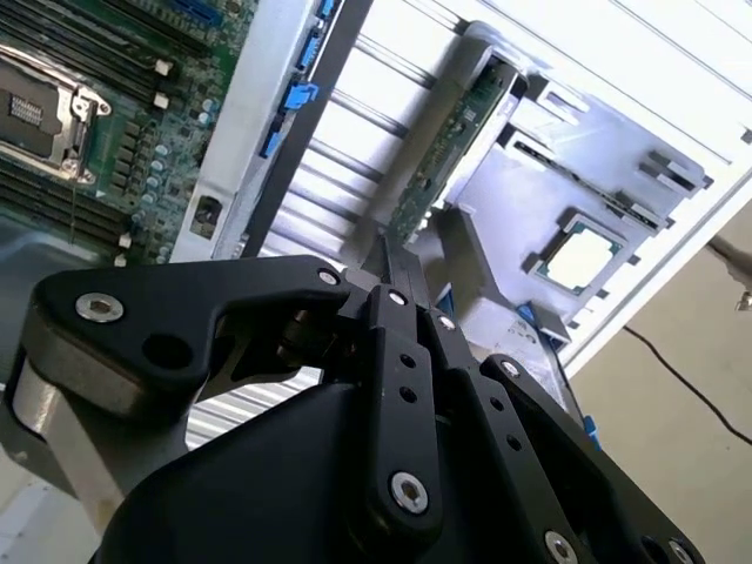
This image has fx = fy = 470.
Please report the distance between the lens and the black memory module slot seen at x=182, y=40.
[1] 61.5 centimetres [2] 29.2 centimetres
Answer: 2
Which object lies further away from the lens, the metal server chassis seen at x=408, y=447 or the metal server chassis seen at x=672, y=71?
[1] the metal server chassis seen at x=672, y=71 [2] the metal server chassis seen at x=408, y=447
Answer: 1
